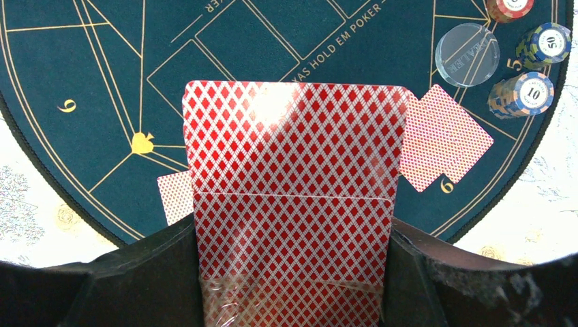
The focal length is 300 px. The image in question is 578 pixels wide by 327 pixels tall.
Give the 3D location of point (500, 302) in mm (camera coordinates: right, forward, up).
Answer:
(34, 48, -22)

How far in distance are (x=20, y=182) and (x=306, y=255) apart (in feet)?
1.087

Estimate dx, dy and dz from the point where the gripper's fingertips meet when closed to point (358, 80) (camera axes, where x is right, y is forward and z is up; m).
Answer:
(0.069, 0.149, 0.106)

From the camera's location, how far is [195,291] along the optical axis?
0.320ft

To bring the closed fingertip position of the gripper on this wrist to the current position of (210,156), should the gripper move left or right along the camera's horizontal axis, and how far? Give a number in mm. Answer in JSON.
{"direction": "left", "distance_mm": 24}

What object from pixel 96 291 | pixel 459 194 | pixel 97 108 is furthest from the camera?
pixel 459 194

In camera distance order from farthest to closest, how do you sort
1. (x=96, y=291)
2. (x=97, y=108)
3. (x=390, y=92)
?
1. (x=97, y=108)
2. (x=390, y=92)
3. (x=96, y=291)

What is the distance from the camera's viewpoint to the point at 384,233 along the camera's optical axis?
95 millimetres

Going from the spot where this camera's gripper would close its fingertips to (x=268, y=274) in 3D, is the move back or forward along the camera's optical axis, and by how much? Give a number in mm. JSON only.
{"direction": "back", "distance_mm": 52}

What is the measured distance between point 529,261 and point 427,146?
0.567 ft

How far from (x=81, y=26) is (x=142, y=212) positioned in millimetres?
188

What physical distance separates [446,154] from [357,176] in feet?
0.841

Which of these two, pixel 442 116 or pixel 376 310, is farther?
pixel 442 116

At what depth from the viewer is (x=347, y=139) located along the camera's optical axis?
0.288ft

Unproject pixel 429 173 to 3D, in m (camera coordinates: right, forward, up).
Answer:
(0.143, 0.305, -0.007)

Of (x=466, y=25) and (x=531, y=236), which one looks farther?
(x=531, y=236)

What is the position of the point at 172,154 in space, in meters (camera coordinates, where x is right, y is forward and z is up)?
(-0.117, 0.290, 0.012)

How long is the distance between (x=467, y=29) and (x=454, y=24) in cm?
1.4

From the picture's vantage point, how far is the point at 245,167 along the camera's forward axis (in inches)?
3.58

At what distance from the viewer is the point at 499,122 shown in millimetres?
309

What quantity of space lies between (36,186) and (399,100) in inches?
13.76

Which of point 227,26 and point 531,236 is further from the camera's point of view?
point 531,236

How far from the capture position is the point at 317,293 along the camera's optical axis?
0.099m

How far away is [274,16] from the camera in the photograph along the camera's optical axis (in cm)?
29.1

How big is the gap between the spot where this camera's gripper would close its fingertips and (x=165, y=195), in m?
0.188

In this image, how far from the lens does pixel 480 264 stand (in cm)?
6.3

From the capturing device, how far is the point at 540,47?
0.288m
